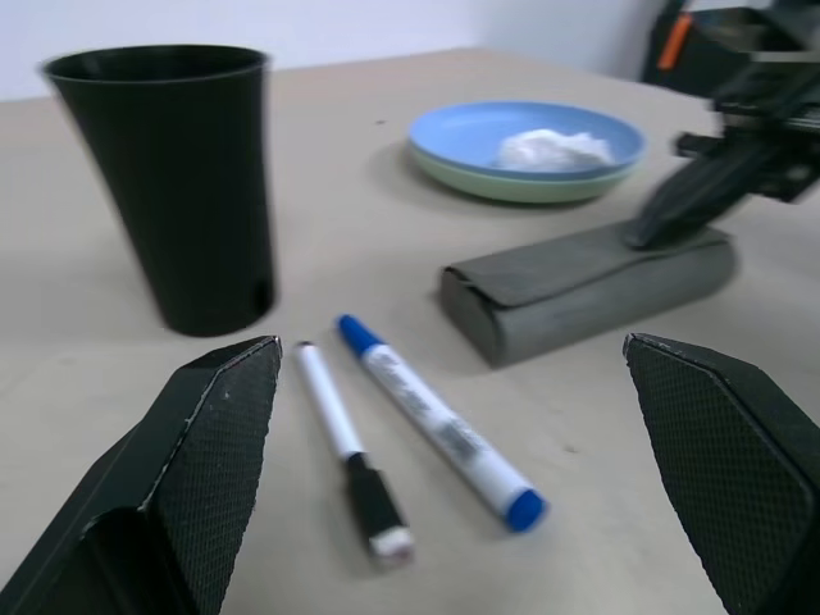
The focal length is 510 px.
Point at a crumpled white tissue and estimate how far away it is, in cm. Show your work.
Location: (555, 147)
Opposite edges: (499, 150), (610, 150)
Span in the image = 610 − 499 = 111 px
True span ≈ 7.8 cm
Distance = focal length × true span ÷ span in the image = 510 × 7.8 ÷ 111 = 35.8 cm
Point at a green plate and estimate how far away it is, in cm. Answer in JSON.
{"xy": [513, 187], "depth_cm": 35.2}
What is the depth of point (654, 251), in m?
0.250
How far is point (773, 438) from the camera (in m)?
0.062
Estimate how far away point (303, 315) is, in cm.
26.0
